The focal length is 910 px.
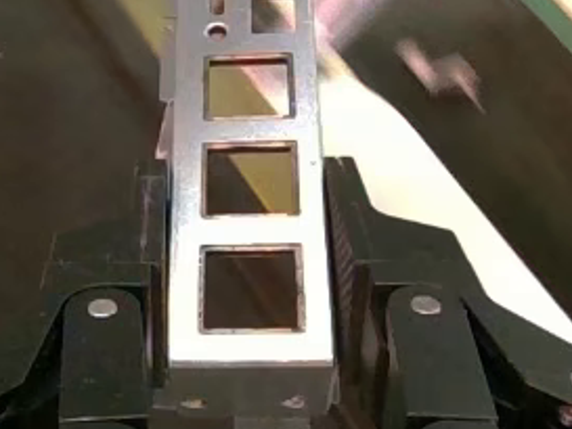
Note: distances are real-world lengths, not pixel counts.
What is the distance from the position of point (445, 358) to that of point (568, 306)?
106.4 centimetres

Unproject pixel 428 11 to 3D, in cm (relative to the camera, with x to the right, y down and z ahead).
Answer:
(19.8, -28.9, 131.2)

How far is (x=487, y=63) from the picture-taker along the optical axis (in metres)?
1.32

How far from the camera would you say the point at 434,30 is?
1.30m

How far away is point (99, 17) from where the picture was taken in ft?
1.31

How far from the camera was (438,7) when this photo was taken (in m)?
1.34

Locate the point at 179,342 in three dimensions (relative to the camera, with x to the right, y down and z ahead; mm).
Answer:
(-16, 19, 138)

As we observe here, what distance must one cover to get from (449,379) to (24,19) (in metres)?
0.31

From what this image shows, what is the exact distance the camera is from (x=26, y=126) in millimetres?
342

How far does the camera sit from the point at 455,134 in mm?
1192

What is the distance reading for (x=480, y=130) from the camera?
1225 mm

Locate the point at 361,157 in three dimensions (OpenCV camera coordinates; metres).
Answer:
(0.040, -0.031, 0.505)

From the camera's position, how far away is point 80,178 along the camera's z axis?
34.1cm

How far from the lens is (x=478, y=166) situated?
118.1cm

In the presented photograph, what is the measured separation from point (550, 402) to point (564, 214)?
117.0 cm
